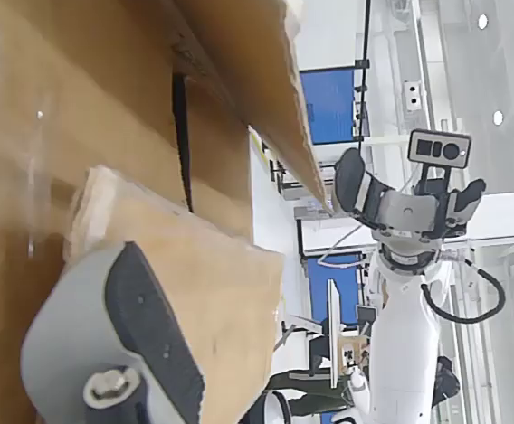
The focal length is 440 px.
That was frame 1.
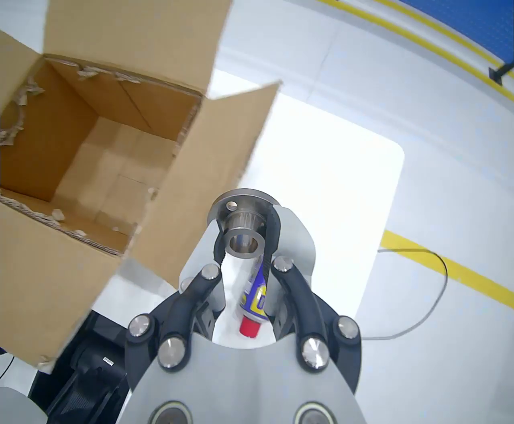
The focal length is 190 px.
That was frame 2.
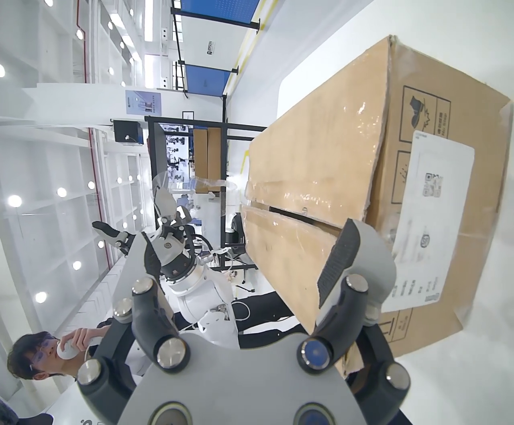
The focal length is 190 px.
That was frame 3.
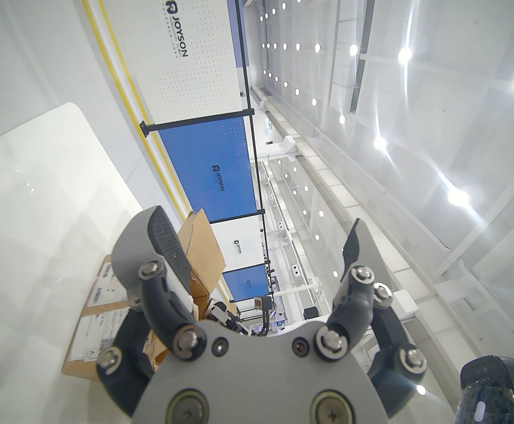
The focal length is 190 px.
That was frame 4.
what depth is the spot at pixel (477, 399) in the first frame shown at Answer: 25.7 ft
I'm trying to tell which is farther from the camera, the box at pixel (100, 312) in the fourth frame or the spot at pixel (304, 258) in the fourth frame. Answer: the spot at pixel (304, 258) in the fourth frame
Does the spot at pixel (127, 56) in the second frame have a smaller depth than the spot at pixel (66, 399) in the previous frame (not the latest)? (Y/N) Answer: Y
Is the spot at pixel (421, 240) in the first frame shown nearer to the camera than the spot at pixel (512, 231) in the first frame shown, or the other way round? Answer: the spot at pixel (421, 240) in the first frame shown
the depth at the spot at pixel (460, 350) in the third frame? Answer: 0.6 ft
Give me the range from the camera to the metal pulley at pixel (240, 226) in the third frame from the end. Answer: 0.4 ft
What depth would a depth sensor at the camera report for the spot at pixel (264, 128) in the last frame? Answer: 40.6 ft
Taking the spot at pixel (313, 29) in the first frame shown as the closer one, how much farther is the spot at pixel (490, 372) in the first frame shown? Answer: 15.5 ft
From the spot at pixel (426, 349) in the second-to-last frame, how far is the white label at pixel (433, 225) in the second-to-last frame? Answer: 0.7 ft
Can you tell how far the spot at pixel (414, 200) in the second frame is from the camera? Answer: 3.5 ft
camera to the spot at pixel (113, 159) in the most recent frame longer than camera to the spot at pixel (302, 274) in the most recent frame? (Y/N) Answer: N
